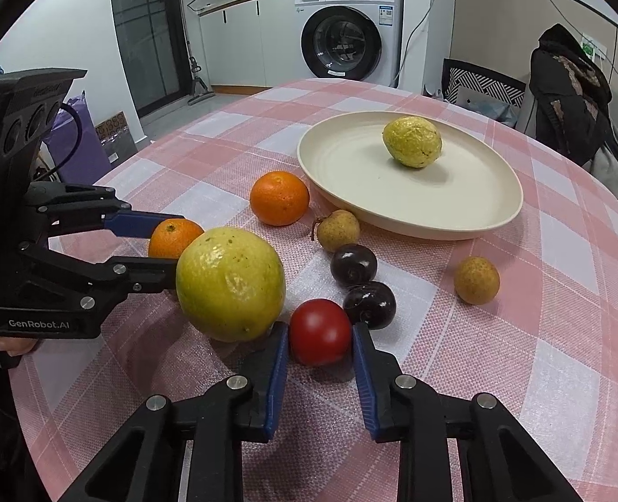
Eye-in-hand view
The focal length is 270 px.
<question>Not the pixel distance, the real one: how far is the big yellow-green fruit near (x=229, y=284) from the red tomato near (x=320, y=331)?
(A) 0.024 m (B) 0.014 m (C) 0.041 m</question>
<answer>(C) 0.041 m</answer>
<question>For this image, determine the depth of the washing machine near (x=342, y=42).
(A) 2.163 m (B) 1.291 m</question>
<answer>(B) 1.291 m</answer>
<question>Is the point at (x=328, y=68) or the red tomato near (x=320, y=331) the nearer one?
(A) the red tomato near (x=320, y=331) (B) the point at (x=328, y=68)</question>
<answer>(A) the red tomato near (x=320, y=331)</answer>
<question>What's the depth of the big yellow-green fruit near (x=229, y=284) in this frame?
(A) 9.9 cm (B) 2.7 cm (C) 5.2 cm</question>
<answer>(A) 9.9 cm</answer>
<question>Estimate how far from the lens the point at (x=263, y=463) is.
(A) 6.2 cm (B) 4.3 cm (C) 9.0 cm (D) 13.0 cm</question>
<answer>(C) 9.0 cm</answer>
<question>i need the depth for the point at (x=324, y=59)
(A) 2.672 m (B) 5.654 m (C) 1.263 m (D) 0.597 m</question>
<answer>(C) 1.263 m</answer>
